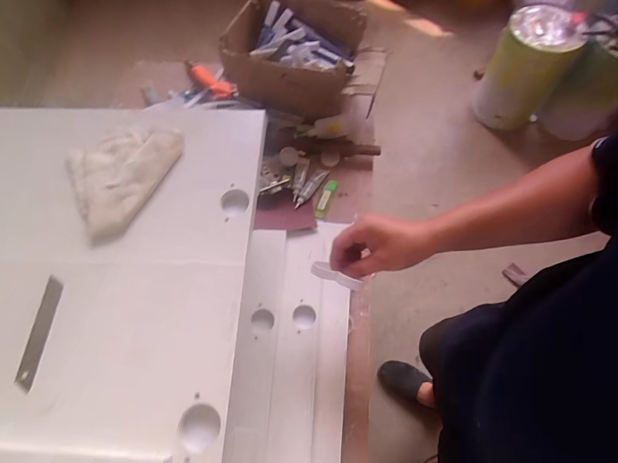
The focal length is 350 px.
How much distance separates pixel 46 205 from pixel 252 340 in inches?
12.21

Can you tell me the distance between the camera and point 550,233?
1.380 feet

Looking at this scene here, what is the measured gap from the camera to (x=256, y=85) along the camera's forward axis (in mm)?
684

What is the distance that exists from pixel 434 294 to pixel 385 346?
27.7cm

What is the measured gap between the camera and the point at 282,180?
67.8 centimetres

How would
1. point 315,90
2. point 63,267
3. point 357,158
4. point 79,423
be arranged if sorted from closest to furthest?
point 79,423
point 63,267
point 315,90
point 357,158

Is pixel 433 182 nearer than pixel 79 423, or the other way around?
pixel 79 423

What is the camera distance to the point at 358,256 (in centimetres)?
50.2

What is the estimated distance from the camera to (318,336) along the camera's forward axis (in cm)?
53.3

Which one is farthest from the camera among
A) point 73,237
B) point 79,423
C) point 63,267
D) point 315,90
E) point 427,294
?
point 427,294

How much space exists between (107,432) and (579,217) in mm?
532

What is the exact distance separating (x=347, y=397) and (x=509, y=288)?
3.712 ft

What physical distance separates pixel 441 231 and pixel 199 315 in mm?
289

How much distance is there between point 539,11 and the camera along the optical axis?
143.6cm

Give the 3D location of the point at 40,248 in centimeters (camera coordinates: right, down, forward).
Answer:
(-30.4, 1.9, 41.1)

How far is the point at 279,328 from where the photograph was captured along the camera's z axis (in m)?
0.526

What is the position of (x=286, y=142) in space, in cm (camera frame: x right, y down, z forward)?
(-4.7, -18.8, 75.4)

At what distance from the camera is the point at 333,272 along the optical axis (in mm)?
440

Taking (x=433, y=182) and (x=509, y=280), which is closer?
(x=509, y=280)

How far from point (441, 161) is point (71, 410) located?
5.558 feet

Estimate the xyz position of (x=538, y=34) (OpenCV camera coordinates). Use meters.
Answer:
(0.908, -0.778, 1.380)

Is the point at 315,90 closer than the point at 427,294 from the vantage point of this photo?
Yes

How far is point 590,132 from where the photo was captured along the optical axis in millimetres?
1625
